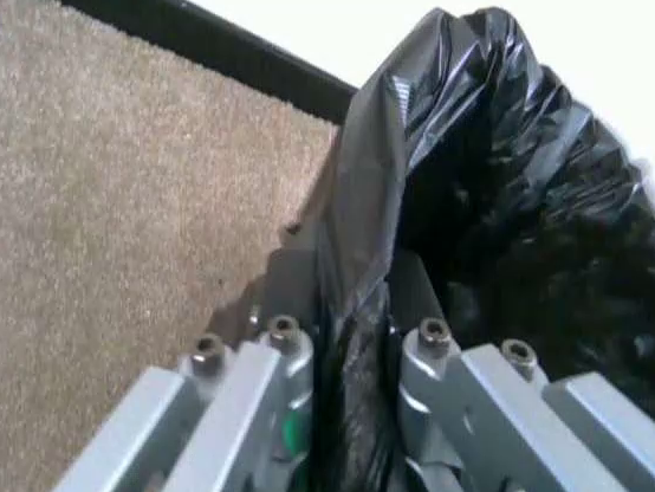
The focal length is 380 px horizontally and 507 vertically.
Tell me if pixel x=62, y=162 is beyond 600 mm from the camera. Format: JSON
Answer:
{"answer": false}
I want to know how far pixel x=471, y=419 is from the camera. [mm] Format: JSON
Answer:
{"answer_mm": 78}
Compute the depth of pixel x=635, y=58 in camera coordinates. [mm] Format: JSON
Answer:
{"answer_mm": 547}
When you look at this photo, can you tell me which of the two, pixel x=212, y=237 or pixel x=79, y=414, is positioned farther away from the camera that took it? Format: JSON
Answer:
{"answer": "pixel x=212, y=237"}
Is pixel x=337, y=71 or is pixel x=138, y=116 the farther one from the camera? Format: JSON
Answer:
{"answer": "pixel x=337, y=71"}
